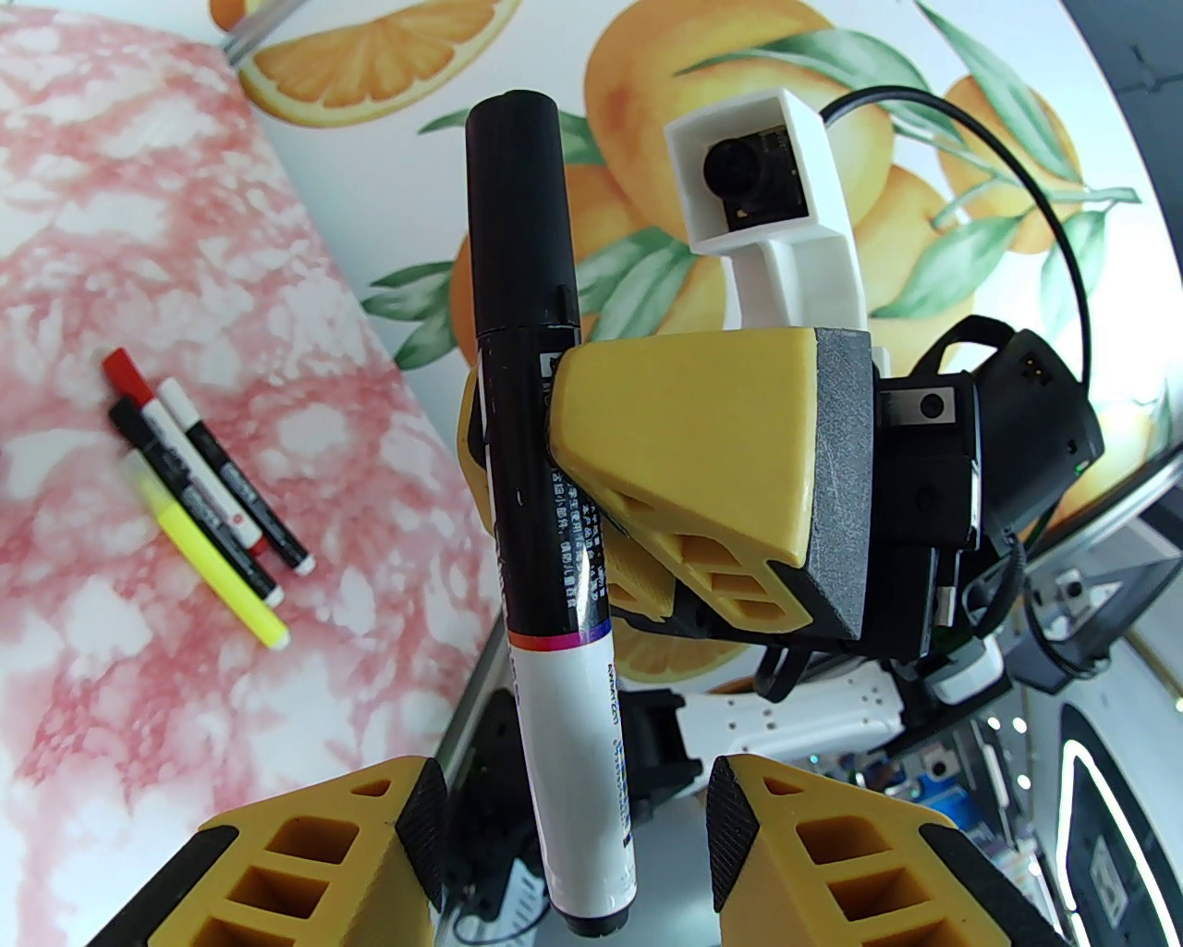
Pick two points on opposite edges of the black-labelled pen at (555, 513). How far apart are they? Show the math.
Physical size: about 1.4 cm
Edges: (495, 520), (597, 509)
Size in pixels = sqrt((597 - 495)^2 + (520 - 509)^2) = 103 px
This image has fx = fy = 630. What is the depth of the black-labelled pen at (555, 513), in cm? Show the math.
Depth = focal length * physical size / size in pixels = 630 * 1.4 / 103 = 8.6 cm
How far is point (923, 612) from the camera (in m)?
0.11
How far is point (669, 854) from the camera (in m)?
0.61
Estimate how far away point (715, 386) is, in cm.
8.2
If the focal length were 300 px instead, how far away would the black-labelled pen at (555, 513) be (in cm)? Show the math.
Depth = focal length * physical size / size in pixels = 300 * 1.4 / 103 = 4.1 cm
